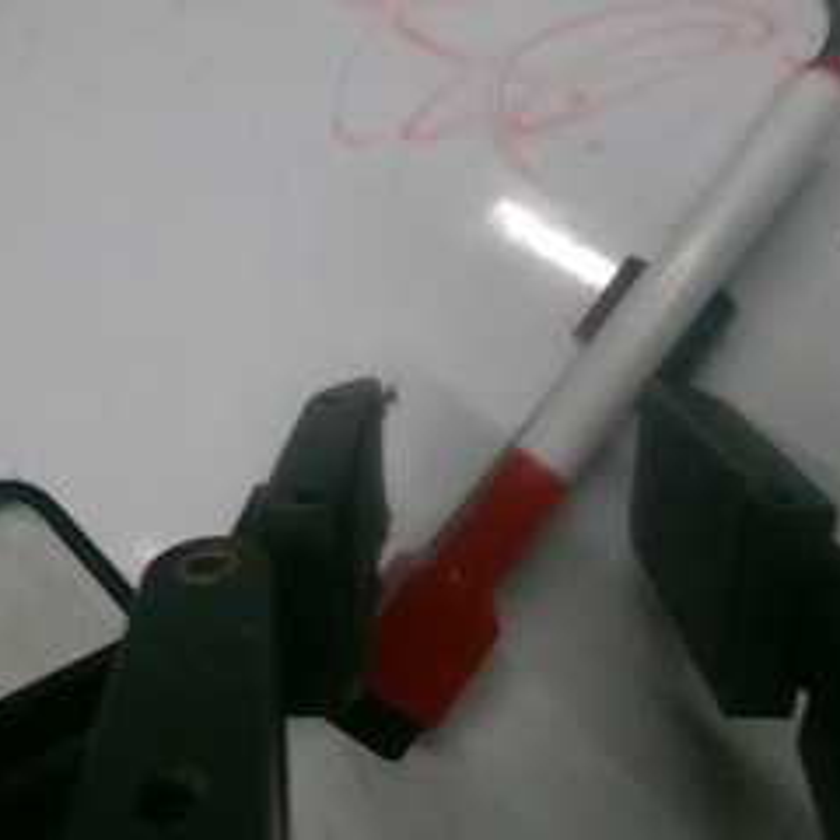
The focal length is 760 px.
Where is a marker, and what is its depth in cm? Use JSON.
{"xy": [432, 638], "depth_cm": 9.5}
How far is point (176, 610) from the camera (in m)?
0.063
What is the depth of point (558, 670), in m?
0.108
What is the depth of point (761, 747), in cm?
9.8
